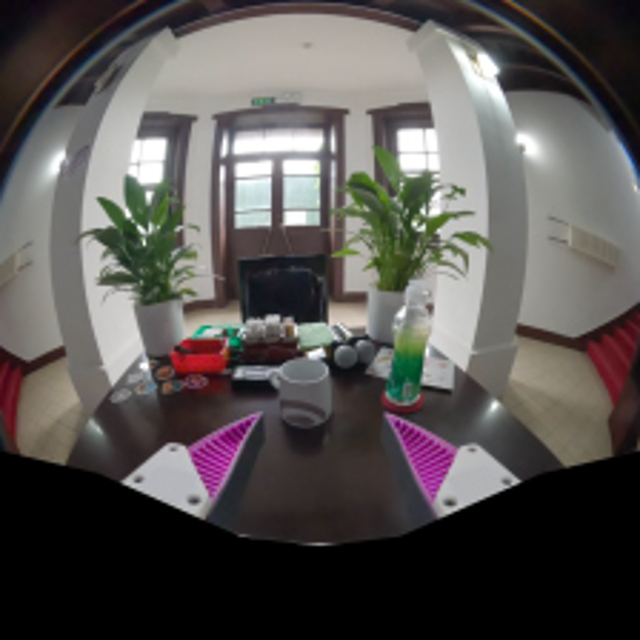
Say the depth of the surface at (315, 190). Somewhere near 340.6 cm.
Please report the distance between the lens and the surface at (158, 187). It's 46.2 cm away.
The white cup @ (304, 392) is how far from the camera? The white cup @ (304, 392) sits about 37.9 cm away.
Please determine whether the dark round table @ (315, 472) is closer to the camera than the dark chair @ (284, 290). Yes
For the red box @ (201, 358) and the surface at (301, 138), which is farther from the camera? The surface at (301, 138) sits farther back.
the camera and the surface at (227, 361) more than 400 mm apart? Yes
